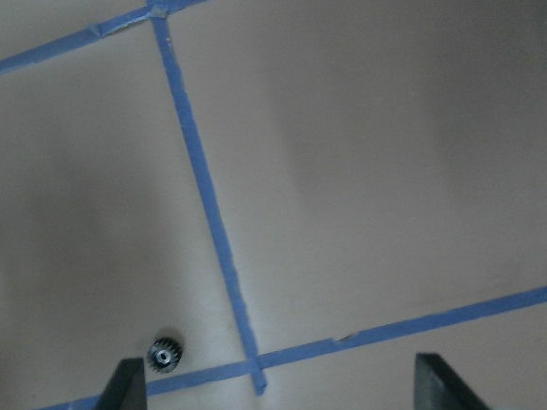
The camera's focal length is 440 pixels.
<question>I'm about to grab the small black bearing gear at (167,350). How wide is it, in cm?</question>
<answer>I'd put it at 2.2 cm.</answer>
